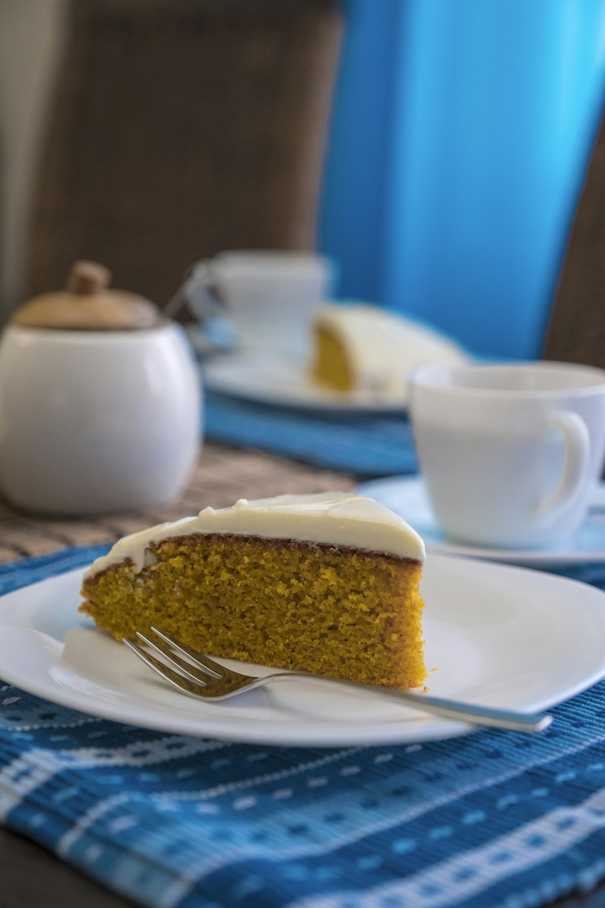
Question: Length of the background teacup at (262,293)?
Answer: 9.1 centimetres.

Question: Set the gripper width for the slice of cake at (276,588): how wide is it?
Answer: 6.3 centimetres.

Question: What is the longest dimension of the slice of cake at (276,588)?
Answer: 12.6 centimetres.

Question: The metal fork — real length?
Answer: 15.5 centimetres.

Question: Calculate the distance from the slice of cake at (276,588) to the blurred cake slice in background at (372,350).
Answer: 38.6 centimetres.

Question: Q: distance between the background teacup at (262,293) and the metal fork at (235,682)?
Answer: 52.0 centimetres.

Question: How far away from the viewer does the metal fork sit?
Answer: 59.4 centimetres.

